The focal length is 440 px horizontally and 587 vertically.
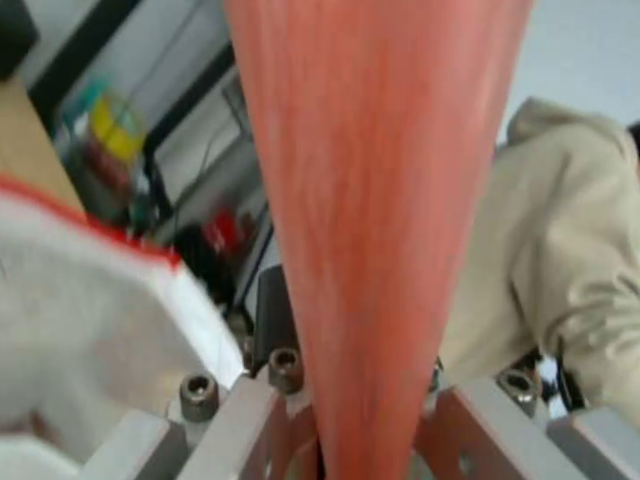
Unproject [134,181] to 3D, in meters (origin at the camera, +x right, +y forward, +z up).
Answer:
(-0.456, 1.038, 0.109)

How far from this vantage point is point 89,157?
940 mm

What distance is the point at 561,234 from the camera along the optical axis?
79.6 centimetres

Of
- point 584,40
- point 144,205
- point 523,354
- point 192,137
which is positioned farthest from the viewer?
point 584,40

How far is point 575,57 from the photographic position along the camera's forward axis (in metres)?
2.309

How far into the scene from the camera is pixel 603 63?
2.290m

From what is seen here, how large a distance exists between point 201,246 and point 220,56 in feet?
3.965

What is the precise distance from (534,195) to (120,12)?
830mm

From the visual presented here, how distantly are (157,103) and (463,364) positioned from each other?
0.993 meters

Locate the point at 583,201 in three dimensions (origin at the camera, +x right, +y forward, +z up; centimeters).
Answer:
(46.2, 80.1, 5.0)

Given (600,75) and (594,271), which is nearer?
(594,271)

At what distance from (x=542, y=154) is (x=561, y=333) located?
264 millimetres

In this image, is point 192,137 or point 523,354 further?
point 192,137

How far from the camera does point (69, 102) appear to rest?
94.7 cm

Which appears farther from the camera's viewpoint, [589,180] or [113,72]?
[113,72]

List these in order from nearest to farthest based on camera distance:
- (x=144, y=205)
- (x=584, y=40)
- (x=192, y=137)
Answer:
1. (x=144, y=205)
2. (x=192, y=137)
3. (x=584, y=40)

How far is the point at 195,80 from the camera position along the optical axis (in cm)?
132.5

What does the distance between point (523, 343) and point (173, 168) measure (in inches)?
53.09

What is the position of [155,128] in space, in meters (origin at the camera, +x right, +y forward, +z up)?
(-0.524, 1.349, 0.266)

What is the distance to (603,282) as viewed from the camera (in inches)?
29.61

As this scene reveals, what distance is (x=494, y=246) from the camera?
86.3 centimetres

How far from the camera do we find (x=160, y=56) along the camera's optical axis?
3.650 ft

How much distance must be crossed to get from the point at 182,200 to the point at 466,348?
1.307 metres
